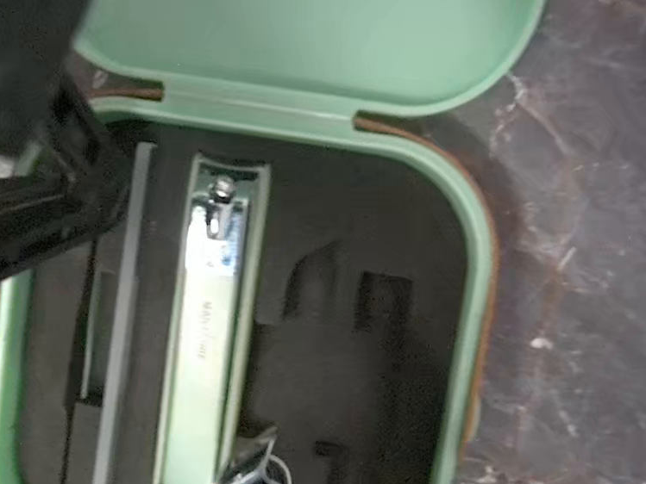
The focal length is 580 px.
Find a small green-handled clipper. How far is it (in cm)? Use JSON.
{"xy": [212, 319], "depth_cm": 14.3}
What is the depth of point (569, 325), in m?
0.139
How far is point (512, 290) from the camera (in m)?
0.140
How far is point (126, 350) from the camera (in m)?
0.144
